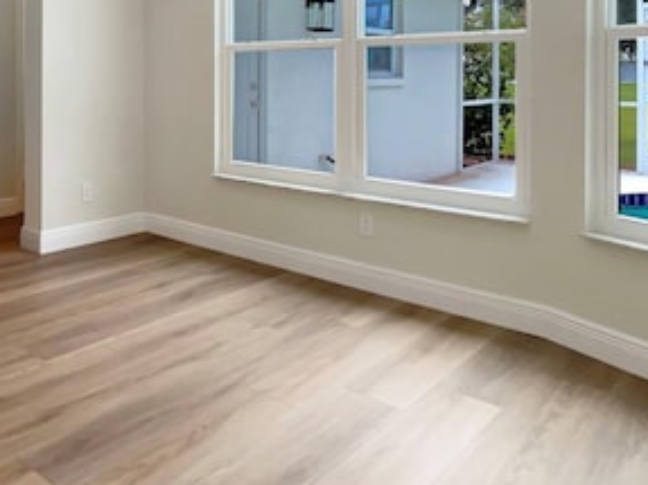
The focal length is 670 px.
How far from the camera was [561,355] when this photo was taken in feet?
10.2

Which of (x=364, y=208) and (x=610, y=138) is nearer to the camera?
(x=610, y=138)

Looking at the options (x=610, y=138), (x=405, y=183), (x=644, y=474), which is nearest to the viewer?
(x=644, y=474)

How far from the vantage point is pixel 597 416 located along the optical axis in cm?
259

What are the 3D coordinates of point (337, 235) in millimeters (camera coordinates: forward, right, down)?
(3991, 55, -53)

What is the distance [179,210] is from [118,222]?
1.52ft

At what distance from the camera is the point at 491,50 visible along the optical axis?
3.42 metres

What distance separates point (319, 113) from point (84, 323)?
193 cm

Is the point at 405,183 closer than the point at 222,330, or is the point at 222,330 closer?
the point at 222,330

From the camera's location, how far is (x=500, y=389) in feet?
8.99

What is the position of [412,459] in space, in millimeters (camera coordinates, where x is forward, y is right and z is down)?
(2221, 248, 653)

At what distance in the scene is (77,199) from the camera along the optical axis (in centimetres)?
443

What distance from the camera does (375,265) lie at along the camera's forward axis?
12.6ft

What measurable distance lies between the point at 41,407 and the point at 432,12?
2765 millimetres

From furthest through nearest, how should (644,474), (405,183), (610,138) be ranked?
(405,183), (610,138), (644,474)

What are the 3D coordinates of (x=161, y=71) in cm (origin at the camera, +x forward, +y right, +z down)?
(468, -119, -126)

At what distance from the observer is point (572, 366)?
300 centimetres

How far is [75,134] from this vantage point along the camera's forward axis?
4321 millimetres

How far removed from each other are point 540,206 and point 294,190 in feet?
4.83

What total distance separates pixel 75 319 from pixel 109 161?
1.78m

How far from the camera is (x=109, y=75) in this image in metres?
4.51

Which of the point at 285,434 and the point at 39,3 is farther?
the point at 39,3

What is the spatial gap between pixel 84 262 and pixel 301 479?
2.54 m
